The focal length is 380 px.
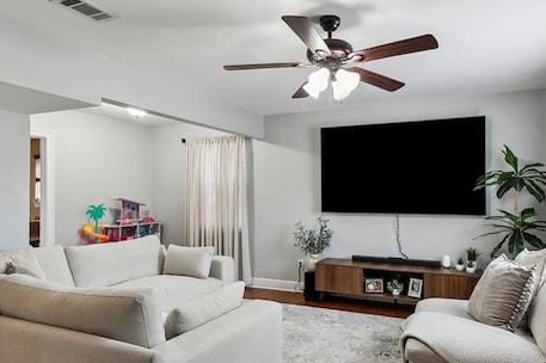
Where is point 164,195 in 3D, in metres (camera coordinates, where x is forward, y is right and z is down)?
(6.56, -1.79, 0.24)

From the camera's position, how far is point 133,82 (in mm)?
3432

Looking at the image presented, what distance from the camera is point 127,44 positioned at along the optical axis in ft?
9.72

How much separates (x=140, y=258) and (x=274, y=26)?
2.83 metres

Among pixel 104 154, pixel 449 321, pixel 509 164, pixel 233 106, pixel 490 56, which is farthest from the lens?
pixel 104 154

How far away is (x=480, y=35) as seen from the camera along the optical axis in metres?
2.58

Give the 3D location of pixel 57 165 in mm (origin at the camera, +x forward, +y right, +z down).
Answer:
(5152, -2708, -192)

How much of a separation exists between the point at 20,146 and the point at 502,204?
4.87 metres

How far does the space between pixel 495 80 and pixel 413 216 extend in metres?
1.73

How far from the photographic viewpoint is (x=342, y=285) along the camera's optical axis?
4386 millimetres

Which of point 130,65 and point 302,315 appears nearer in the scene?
point 130,65

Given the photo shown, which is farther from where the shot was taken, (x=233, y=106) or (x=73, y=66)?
(x=233, y=106)

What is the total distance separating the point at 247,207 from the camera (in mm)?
5583

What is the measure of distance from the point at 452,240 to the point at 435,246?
20 cm

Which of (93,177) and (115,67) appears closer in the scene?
(115,67)

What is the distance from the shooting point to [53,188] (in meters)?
5.06

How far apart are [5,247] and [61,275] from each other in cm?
59

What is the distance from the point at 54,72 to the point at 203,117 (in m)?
1.58

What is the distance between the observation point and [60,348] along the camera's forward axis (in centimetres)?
170

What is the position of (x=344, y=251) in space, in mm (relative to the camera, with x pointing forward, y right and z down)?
(4851, 953, 923)

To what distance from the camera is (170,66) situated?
3410 millimetres

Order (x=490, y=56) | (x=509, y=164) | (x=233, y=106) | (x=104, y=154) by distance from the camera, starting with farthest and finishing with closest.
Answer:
(x=104, y=154)
(x=233, y=106)
(x=509, y=164)
(x=490, y=56)

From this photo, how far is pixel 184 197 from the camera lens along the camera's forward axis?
20.5 feet
